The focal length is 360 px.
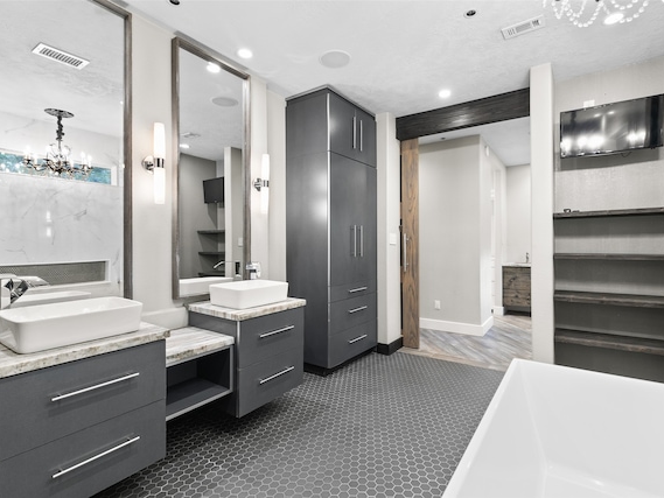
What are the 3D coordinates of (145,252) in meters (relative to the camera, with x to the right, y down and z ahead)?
(-1.16, 0.02, 2.26)

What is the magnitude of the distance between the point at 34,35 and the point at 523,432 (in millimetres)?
3092

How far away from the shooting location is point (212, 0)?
81.6 inches

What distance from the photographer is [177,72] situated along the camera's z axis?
2.40 meters

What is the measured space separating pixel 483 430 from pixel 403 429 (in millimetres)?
1113

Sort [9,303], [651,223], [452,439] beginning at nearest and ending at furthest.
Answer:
[9,303], [452,439], [651,223]

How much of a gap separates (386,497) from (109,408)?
1302 mm

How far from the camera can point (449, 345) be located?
13.5ft

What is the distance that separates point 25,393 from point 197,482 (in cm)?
91

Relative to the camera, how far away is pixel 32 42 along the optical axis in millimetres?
1840

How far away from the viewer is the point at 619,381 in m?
1.73

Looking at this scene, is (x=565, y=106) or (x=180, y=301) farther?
(x=565, y=106)

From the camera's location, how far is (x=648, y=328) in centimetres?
275

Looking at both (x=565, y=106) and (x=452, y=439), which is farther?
(x=565, y=106)

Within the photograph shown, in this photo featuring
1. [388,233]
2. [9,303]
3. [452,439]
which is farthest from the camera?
[388,233]

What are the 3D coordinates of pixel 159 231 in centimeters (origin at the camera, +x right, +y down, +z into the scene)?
(-111, -11, 233)

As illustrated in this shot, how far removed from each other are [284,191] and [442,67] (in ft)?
5.60

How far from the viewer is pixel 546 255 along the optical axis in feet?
9.16

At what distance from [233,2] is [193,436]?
2.60 meters

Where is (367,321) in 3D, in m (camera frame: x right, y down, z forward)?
(0.36, 0.74, 3.64)

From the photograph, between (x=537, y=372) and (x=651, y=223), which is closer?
(x=537, y=372)

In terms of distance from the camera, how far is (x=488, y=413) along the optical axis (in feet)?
4.60

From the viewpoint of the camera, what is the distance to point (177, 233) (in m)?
2.42
